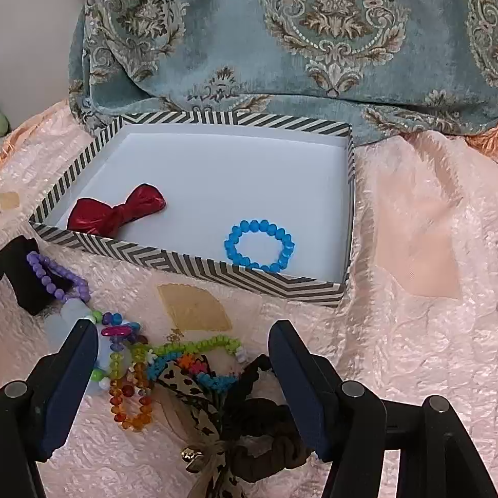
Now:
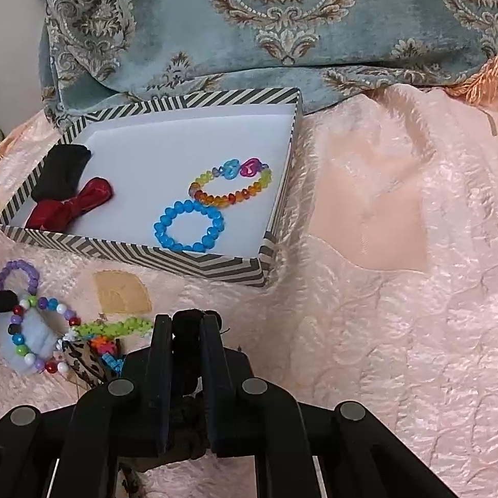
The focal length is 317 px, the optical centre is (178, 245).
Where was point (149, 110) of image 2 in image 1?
[196, 120]
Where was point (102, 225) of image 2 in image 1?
[155, 234]
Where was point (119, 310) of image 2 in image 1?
[195, 327]
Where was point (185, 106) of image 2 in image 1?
[235, 122]
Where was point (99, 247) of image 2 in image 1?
[171, 260]
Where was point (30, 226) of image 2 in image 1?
[74, 229]
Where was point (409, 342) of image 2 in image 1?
[449, 354]
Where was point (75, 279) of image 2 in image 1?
[135, 290]
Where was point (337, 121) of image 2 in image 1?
[382, 160]
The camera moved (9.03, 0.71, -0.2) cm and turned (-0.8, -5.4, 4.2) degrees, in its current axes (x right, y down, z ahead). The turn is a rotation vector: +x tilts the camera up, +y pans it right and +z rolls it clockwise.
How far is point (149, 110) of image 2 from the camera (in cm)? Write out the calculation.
Match in image 1: (196, 120)
Lens distortion: too large to triangulate
Estimated depth ≈ 40.7 cm
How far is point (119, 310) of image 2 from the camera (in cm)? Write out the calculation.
Match in image 1: (195, 327)
Lens distortion: small
With the camera's turn undone = (195, 327) rotated by (0.8, 5.4, -4.2) degrees = (231, 321)
Parallax in x = 231 − 119 = 112 px
Pixels from centre = 231 − 178 = 53 px
Depth = (focal length × move right − pixels from centre × move ahead) ÷ parallax = (317 × 9.03 − 53 × (-0.2)) ÷ 112 = (2862.51 − (-10.6)) ÷ 112 = 2873.11 ÷ 112 = 25.7 cm
